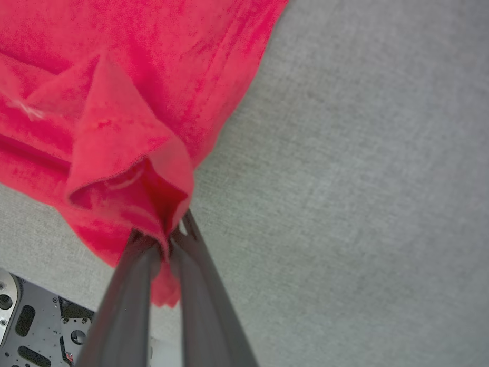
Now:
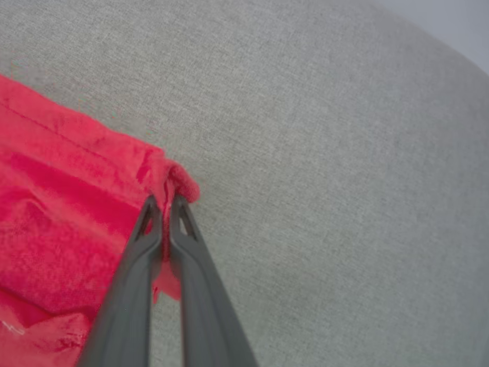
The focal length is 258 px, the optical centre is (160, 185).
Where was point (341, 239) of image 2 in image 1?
out of view
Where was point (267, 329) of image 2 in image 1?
[445, 91]
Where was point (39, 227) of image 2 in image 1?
out of view
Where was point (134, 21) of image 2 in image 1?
out of view
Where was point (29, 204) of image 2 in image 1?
out of view
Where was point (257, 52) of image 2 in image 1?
out of view
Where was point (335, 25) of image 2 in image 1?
out of view
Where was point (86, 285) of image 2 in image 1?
[136, 38]
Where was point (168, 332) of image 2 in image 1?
[276, 106]
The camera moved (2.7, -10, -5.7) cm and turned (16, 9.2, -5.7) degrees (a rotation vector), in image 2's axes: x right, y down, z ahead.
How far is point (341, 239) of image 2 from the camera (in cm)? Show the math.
Same point in image 1: out of view, so can't triangulate
Depth by eye ≈ 19.4 cm
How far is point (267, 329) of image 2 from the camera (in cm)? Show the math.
Same point in image 1: (445, 91)
Lens distortion: too large to triangulate
Depth by eye ≈ 18.2 cm
